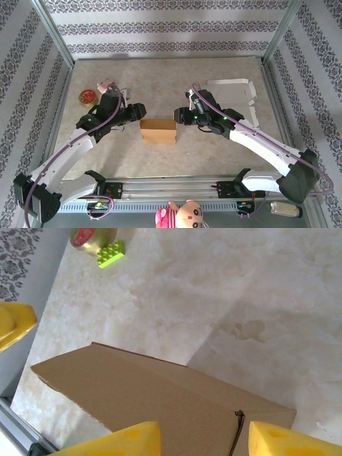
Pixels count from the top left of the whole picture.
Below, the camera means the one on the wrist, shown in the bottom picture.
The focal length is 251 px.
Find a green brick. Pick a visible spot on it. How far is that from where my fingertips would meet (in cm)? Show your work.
Where the fingertips would meet: pixel (204, 433), depth ≈ 9.3 cm
Green brick: pixel (111, 254), depth ≈ 46.9 cm
Forward = object depth - fingertip depth = 46.9 - 9.3 = 37.6 cm
Right of the fingertips ≈ -17.4 cm
Down from the fingertips ≈ -19.6 cm
Total distance = √(forward² + right² + down²) = √(37.6² + (-17.4)² + (-19.6)²) = 45.8 cm
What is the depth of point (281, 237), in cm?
31.3
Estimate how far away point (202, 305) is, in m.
0.353
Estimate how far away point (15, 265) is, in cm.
57.4
